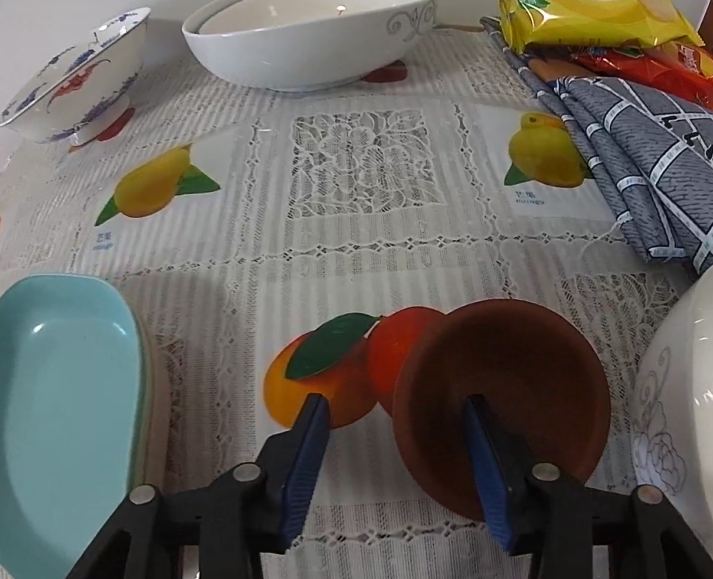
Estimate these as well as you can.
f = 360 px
The surface at (228, 511) and the surface at (290, 571): which of them is farther from the lens? Answer in a sentence. The surface at (290, 571) is further away.
Give the depth of the surface at (289, 373) relative to the camera. In cm, please. Answer in a sentence. I'd estimate 13.9 centimeters.
Is the gap between the camera and the surface at (195, 170) smaller than 12 centimeters? Answer yes or no. no
camera to the surface at (263, 104) distance pls
In cm, please. Answer in a sentence. Its depth is about 23.3 centimeters.
depth check: the surface at (491, 100) vs the surface at (489, 217), which is farther
Tell me briefly. Looks like the surface at (491, 100).
